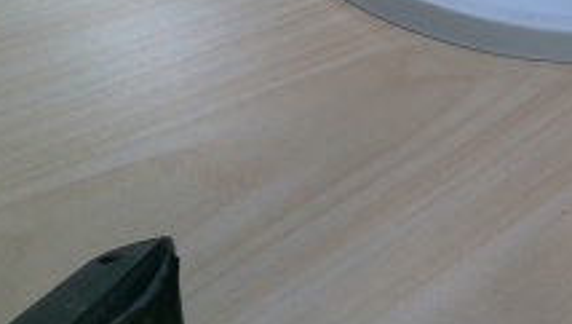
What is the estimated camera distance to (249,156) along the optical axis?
0.544 ft

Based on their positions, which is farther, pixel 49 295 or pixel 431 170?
pixel 431 170

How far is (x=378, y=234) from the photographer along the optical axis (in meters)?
0.148

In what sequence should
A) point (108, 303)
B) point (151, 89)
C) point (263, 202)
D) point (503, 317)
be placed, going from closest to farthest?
point (108, 303)
point (503, 317)
point (263, 202)
point (151, 89)

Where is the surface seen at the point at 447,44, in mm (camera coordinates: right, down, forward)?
(56, -40, 198)

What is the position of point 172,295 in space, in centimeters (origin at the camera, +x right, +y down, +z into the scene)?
(-1.7, 2.1, 9.2)

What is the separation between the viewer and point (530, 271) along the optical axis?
14.0 centimetres

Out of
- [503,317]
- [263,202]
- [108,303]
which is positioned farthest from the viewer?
[263,202]

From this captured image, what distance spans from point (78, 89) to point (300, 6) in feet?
0.255

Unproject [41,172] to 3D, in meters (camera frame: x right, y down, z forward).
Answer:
(-0.063, 0.003, 0.163)

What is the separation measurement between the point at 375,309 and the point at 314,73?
0.273 feet

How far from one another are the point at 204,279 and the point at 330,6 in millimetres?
113

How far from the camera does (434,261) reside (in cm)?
14.2

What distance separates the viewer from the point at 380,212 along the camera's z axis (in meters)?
0.153

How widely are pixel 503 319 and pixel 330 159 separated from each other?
0.212ft

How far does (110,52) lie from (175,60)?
0.020 meters

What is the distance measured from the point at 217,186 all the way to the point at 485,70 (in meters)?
0.096

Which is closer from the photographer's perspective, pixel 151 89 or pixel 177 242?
pixel 177 242

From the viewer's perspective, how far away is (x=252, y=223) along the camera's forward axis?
151 mm

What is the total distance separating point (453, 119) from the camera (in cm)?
17.5

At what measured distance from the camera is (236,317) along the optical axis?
13.4cm

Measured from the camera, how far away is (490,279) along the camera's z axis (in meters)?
0.138

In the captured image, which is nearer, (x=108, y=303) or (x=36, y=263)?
(x=108, y=303)
